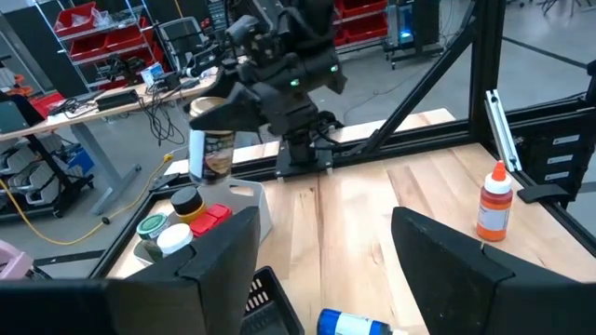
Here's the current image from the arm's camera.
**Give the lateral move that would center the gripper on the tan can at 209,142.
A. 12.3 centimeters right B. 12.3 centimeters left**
B.

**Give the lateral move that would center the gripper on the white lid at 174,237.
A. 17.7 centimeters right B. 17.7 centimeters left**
B.

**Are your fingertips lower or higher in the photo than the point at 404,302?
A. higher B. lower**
A.

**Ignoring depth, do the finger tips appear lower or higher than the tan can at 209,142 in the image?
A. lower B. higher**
A.

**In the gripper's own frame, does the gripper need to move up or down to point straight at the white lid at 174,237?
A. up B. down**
B.

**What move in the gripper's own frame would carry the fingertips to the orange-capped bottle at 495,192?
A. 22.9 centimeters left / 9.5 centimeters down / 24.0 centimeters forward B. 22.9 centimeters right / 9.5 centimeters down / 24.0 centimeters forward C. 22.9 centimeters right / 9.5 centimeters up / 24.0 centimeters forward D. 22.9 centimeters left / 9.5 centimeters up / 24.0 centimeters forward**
B.

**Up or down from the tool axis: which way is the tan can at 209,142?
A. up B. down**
B.

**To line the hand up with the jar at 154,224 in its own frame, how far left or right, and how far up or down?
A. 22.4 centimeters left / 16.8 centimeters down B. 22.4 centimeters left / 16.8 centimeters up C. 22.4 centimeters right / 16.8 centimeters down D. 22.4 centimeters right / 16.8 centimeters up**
A.

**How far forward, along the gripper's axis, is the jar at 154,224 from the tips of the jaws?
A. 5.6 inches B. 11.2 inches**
B.

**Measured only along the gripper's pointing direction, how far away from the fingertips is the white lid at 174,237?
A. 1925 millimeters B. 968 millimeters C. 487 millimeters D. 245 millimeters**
D.

